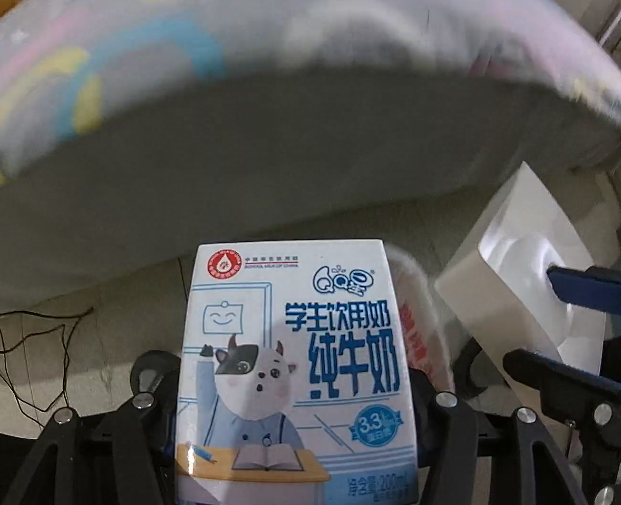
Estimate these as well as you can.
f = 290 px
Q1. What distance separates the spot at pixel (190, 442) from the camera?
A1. around 5.7 cm

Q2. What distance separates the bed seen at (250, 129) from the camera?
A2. around 15.9 cm

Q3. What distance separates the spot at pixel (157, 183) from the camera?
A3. around 17.3 cm

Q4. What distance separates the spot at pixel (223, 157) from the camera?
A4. around 17.6 cm

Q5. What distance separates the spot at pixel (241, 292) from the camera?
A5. around 8.3 cm

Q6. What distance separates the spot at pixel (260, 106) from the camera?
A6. around 14.3 cm

